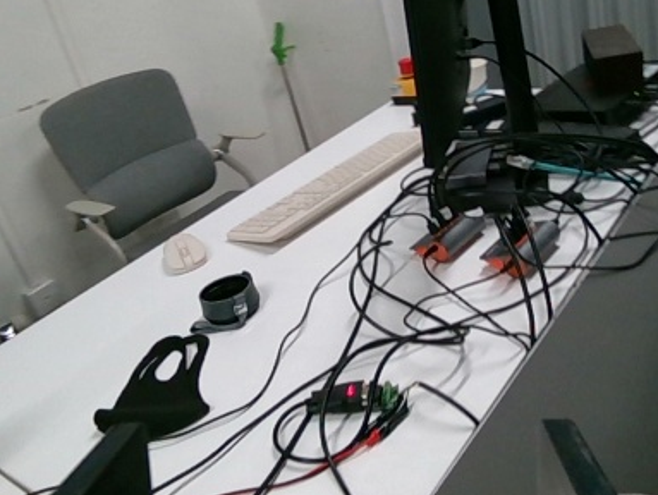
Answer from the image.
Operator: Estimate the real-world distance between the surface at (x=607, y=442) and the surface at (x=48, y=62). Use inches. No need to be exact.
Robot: Around 78 in
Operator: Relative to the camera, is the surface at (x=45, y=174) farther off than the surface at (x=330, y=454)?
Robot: Yes
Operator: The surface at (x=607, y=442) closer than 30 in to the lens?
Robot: Yes
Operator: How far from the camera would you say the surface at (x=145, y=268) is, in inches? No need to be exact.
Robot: Around 43 in
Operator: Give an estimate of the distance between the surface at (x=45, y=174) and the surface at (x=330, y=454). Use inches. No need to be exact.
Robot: Around 69 in
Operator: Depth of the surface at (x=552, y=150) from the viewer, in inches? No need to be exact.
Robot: Around 37 in
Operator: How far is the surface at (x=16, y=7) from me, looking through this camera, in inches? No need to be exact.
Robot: Around 77 in
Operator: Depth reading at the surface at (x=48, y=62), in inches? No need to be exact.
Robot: Around 81 in
